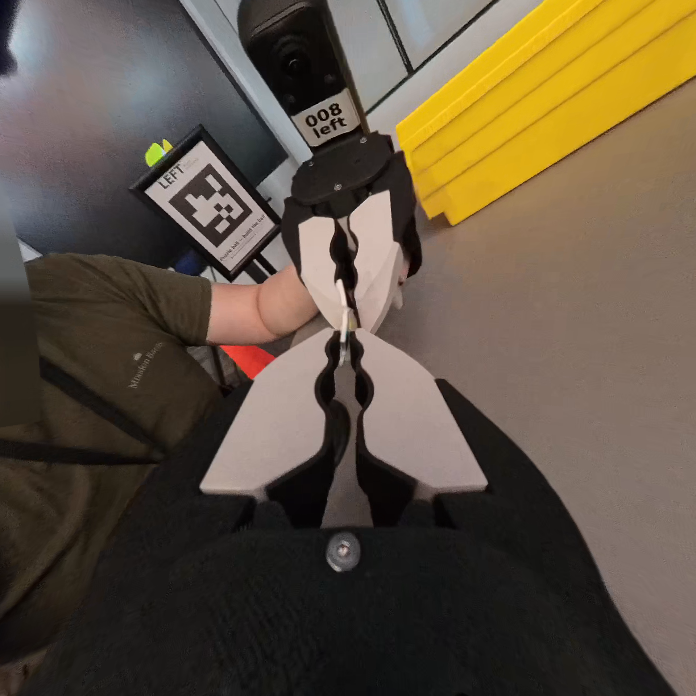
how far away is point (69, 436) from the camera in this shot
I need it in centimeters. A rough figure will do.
It's 31 cm away.
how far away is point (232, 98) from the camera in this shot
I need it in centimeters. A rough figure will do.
It's 112 cm away.
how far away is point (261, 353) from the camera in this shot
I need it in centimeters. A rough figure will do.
It's 198 cm away.
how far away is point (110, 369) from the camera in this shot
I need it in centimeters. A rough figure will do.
It's 35 cm away.
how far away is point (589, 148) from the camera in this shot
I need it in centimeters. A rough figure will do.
It's 29 cm away.
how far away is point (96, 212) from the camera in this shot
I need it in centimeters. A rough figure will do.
It's 144 cm away.
